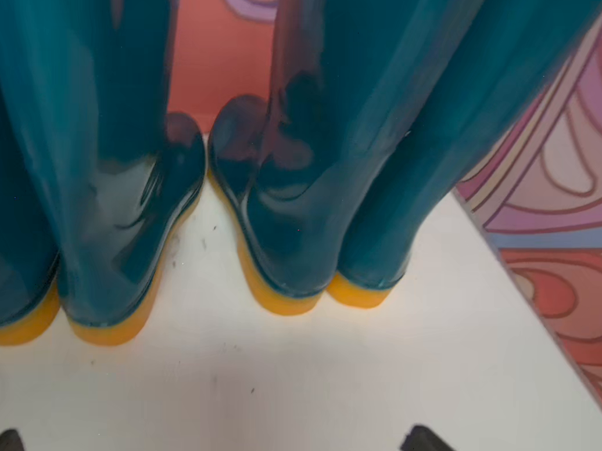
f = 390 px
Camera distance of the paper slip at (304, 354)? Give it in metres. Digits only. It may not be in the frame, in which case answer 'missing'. missing
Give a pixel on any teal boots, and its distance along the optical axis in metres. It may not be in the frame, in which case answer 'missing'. (101, 122), 0.135 meters
